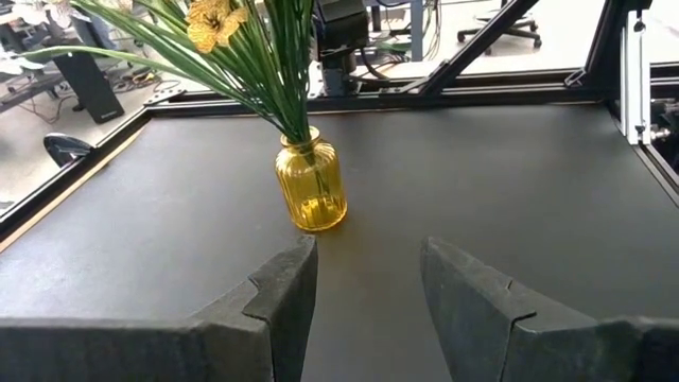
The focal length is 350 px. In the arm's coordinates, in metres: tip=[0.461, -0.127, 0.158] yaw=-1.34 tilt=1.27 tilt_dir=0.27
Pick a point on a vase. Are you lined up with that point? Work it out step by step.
Vase: pixel (308, 162)
Where the gripper would land if lowered straight down: below the image
Error right in the image ≈ -0.052 m
Error up in the image ≈ 0.183 m
Image right, in the arm's axes = (cos(yaw), sin(yaw)) = (cos(-1.34), sin(-1.34)) = (0.229, -0.973)
Image up, in the arm's axes = (-sin(yaw), cos(yaw)) = (0.973, 0.229)
Move = error right * image right + error up * image up = -0.052 * (0.229, -0.973) + 0.183 * (0.973, 0.229) = (0.166, 0.093) m
Goal = tip + move = (0.461, -0.127) + (0.166, 0.093) = (0.627, -0.034) m
Length of the move = sqrt(0.166^2 + 0.093^2) = 0.190 m
Lined up (within 0.02 m)? 0.190 >= 0.02, so no
